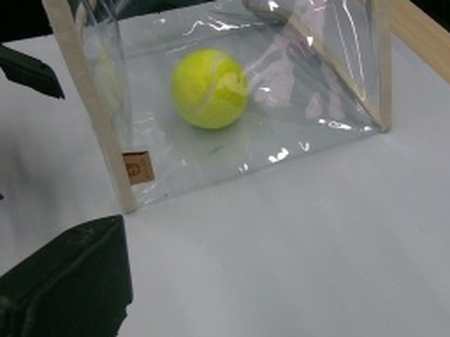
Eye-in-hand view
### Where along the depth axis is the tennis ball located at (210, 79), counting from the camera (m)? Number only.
0.305

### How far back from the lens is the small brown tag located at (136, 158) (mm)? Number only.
265

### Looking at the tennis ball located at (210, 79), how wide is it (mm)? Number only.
60

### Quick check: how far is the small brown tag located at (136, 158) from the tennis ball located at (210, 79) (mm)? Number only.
90

